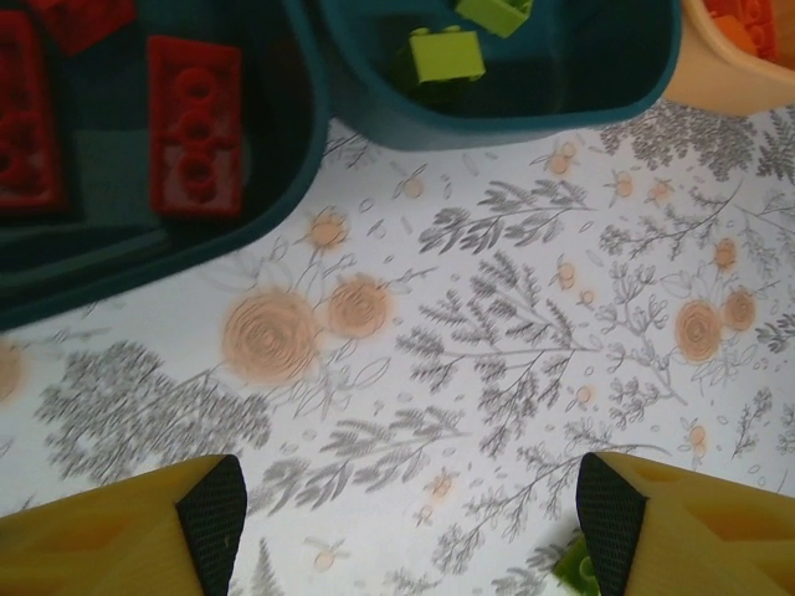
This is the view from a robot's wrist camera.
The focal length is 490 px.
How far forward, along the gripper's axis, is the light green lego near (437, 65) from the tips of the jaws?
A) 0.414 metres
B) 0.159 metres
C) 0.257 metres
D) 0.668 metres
B)
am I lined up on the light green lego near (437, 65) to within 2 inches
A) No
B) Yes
A)
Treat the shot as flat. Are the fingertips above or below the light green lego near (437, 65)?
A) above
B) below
B)
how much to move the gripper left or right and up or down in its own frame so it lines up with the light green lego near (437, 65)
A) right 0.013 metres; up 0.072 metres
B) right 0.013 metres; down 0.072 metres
A)
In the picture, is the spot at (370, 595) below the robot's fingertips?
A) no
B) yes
B)
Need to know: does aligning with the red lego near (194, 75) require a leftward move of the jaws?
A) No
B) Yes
B)
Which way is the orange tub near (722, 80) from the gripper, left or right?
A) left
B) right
B)
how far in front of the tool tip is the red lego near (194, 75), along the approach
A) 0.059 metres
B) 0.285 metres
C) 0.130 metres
C)
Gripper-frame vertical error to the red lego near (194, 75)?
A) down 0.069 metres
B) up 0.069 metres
B)
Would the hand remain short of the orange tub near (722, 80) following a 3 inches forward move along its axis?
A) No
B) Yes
B)
